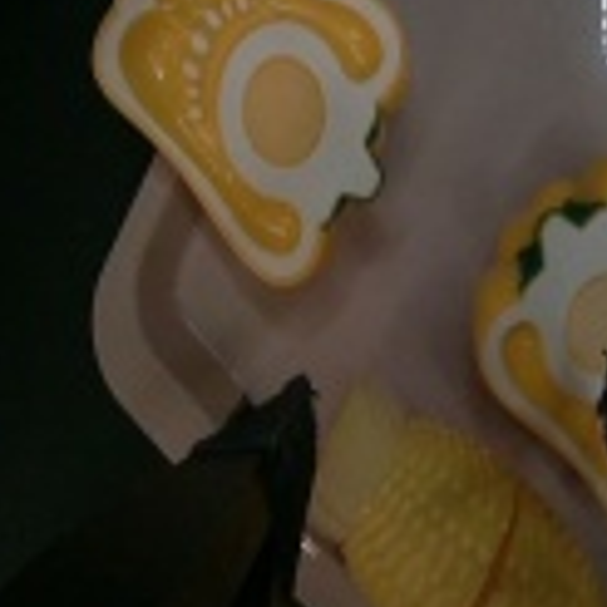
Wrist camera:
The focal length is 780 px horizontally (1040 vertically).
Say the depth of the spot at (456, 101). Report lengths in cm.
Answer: 17.5
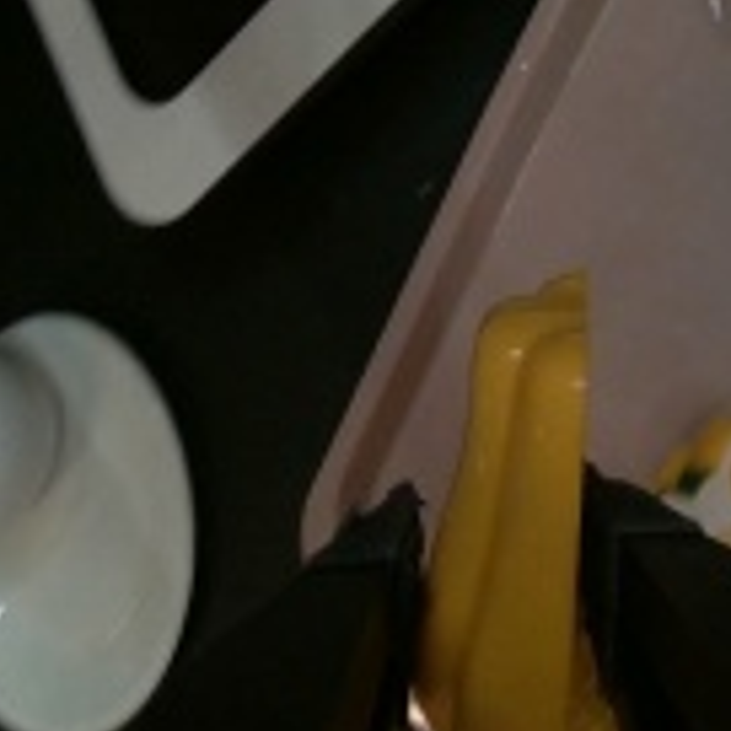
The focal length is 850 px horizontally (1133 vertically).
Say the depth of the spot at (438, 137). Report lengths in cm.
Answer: 23.1
